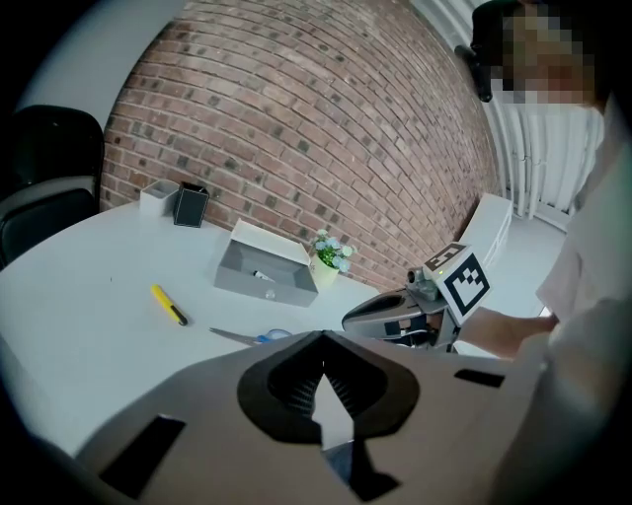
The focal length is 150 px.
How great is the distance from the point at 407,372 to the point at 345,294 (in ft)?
1.796

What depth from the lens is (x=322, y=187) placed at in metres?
0.562

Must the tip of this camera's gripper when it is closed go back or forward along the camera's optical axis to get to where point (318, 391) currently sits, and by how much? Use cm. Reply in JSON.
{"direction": "forward", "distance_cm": 8.7}

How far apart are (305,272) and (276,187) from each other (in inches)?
13.05

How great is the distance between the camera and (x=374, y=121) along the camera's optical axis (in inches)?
18.84

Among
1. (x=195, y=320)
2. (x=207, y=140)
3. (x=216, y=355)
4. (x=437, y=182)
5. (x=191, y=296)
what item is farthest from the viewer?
(x=437, y=182)

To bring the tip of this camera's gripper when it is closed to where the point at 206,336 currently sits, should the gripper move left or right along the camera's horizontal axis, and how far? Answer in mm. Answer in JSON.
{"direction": "left", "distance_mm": 179}

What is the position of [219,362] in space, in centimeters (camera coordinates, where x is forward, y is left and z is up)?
(5.7, 5.0, -5.4)

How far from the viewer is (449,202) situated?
0.810 m

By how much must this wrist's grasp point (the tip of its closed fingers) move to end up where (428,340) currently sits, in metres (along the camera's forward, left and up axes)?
(0.036, -0.129, -0.054)

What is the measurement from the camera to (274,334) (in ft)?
0.838

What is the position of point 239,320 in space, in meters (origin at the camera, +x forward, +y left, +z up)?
(0.243, 0.145, -0.120)

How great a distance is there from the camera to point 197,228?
406mm

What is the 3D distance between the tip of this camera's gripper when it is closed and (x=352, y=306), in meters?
0.452

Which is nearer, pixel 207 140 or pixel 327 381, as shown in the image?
pixel 327 381

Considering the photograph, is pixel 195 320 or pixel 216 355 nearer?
pixel 216 355

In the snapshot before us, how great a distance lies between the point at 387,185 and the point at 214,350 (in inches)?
32.13

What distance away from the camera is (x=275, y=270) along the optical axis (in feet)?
1.456

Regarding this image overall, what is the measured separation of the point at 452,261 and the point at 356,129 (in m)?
0.620

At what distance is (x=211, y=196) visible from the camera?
455 millimetres

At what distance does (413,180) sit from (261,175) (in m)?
0.732

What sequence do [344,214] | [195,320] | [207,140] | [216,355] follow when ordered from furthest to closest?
[344,214], [207,140], [195,320], [216,355]

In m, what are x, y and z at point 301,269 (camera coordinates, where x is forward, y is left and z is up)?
(0.471, 0.053, -0.048)

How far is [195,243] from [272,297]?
0.887 feet

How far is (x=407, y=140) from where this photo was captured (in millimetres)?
547

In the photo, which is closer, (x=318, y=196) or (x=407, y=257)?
(x=318, y=196)

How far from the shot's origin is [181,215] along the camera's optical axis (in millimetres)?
346
